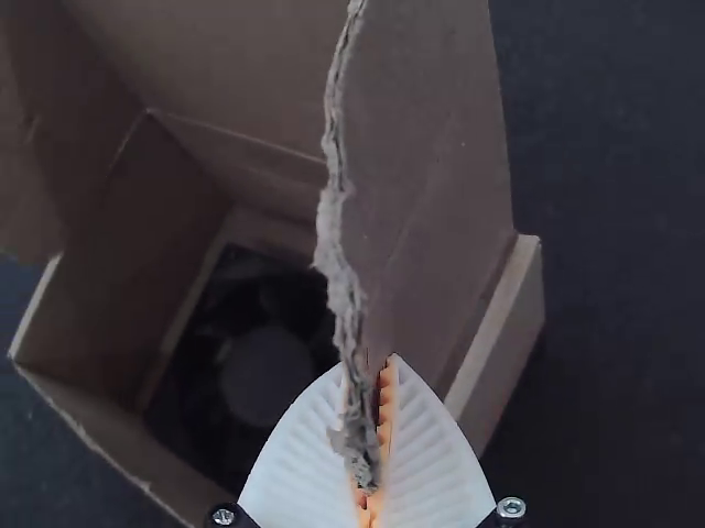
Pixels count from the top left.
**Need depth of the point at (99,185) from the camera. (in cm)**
23.4 centimetres

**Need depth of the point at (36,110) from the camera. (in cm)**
19.3 centimetres

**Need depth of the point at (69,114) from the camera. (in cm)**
20.7 centimetres

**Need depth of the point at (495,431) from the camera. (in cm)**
24.0 centimetres

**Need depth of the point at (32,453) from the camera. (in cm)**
29.3 centimetres

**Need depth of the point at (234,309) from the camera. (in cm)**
28.1 centimetres

